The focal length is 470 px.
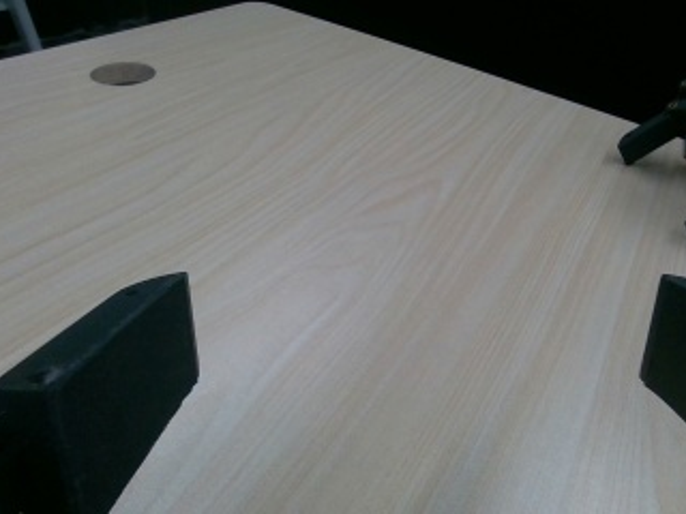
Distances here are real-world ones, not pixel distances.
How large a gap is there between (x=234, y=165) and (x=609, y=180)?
26.8cm

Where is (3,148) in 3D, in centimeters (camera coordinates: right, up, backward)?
(-21.3, 6.8, -30.8)

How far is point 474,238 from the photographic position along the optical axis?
0.270 m

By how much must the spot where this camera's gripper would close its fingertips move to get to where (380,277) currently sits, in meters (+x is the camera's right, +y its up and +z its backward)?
(0.002, -0.003, -0.130)

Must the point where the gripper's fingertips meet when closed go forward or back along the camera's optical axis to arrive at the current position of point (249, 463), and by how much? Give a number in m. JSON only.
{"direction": "forward", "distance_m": 0.058}

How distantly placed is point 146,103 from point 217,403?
0.879 ft

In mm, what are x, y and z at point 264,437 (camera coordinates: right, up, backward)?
(-29, -68, -177)

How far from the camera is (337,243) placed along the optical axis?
260mm

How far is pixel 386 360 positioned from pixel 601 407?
3.72 inches

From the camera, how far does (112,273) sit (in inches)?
9.25

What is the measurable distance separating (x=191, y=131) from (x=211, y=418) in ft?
0.738

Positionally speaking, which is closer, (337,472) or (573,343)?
(337,472)

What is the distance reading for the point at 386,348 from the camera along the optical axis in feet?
0.689

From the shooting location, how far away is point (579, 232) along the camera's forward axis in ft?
0.928

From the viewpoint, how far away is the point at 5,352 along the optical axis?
0.200m

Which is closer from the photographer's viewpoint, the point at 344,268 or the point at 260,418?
the point at 260,418

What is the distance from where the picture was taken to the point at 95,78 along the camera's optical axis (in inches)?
15.37

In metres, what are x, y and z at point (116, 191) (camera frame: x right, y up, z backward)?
(-0.132, 0.038, -0.282)

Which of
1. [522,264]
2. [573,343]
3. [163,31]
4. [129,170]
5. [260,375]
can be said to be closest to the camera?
[260,375]

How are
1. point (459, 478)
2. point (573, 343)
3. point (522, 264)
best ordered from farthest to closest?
point (522, 264)
point (573, 343)
point (459, 478)

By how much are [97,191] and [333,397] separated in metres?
0.191

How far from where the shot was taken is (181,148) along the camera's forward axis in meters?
0.321

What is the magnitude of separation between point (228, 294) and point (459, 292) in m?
0.116

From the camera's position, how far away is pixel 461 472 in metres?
0.170

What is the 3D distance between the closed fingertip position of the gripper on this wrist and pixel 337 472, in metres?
0.093

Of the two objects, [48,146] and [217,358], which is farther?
[48,146]

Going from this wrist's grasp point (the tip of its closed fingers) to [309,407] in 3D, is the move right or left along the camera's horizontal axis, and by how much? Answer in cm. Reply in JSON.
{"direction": "left", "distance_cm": 3.1}
